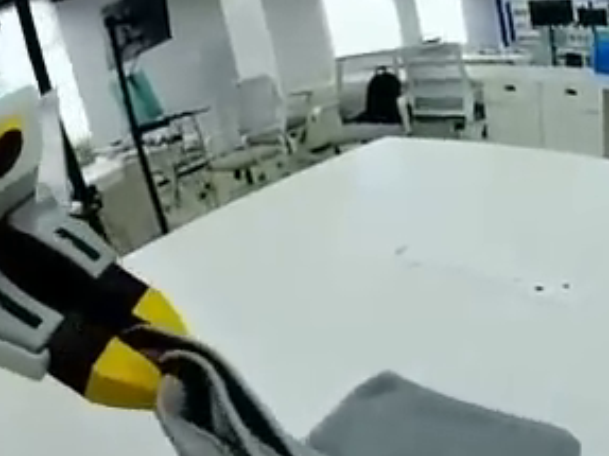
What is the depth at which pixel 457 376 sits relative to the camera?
0.36 meters

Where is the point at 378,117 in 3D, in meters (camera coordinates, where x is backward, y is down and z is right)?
(-2.824, -0.722, 0.470)

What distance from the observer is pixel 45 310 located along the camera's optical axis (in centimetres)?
16.8

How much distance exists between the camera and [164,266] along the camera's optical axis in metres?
0.74

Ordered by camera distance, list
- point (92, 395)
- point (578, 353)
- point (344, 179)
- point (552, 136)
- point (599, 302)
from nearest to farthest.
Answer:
1. point (92, 395)
2. point (578, 353)
3. point (599, 302)
4. point (344, 179)
5. point (552, 136)

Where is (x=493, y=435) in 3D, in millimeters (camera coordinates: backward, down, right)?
(-268, 138, 133)

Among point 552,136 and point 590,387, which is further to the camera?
point 552,136

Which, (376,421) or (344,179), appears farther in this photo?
(344,179)

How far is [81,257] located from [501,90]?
111.17 inches

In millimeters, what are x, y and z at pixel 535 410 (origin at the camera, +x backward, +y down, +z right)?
(-299, 135, 184)

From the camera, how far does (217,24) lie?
506.2 centimetres

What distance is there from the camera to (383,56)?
9.709 feet

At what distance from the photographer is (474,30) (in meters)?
6.60

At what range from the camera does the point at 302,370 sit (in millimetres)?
410

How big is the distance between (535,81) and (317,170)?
1.99 meters

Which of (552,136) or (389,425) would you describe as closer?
(389,425)

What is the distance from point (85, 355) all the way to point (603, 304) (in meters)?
0.47

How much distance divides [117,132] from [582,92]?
4.35 m

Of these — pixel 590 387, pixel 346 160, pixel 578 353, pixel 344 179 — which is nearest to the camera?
pixel 590 387

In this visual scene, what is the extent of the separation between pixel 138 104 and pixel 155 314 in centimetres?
194.6

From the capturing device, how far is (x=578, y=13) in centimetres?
458.0

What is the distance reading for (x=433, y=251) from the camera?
580 millimetres

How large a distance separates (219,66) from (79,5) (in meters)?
1.86
